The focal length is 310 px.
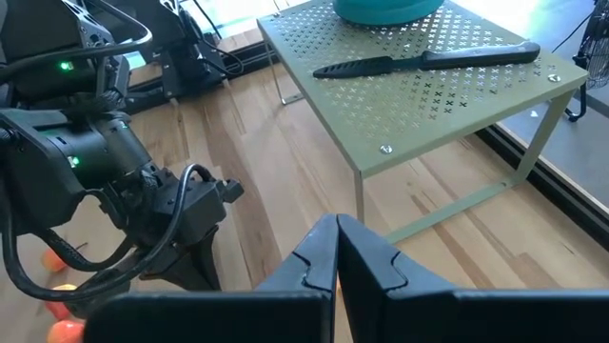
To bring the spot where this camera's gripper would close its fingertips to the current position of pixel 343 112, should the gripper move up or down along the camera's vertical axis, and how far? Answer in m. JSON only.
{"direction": "up", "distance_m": 0.074}

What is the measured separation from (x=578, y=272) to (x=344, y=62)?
324 mm

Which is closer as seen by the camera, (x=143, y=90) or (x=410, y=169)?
(x=410, y=169)

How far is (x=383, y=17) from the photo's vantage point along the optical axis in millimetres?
349

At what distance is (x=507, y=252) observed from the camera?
1.090 ft

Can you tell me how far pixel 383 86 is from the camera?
1.005 feet

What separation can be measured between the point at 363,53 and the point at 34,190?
312mm

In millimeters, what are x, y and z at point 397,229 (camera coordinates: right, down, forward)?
(104, 69, 368)

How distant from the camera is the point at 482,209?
0.368 meters

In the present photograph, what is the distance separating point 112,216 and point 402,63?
30.6 cm

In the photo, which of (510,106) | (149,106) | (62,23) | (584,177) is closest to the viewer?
(62,23)

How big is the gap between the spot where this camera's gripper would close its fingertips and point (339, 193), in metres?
0.306

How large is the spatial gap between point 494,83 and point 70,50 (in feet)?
1.167

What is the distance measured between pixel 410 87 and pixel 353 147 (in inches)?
3.74

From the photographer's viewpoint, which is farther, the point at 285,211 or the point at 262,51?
the point at 262,51

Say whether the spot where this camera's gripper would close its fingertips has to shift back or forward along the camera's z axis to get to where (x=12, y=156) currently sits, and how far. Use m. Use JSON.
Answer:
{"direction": "forward", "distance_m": 0.072}

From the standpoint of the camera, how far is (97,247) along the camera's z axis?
41.5 cm

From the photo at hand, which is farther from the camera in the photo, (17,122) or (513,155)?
(513,155)

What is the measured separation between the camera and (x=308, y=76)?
13.15 inches

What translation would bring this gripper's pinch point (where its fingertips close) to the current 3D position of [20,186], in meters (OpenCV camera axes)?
(-0.188, -0.009, 0.076)

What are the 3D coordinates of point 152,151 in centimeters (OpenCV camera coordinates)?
(-27.1, -3.3, 52.5)

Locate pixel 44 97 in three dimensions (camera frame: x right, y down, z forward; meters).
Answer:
(-0.202, -0.055, 0.230)

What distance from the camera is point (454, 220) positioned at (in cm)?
36.5

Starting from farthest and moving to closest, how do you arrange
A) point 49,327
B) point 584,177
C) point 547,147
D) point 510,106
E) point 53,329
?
point 547,147
point 584,177
point 49,327
point 53,329
point 510,106

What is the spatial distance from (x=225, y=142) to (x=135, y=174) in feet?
0.848

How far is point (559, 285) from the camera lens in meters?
0.304

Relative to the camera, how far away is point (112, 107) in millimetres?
242
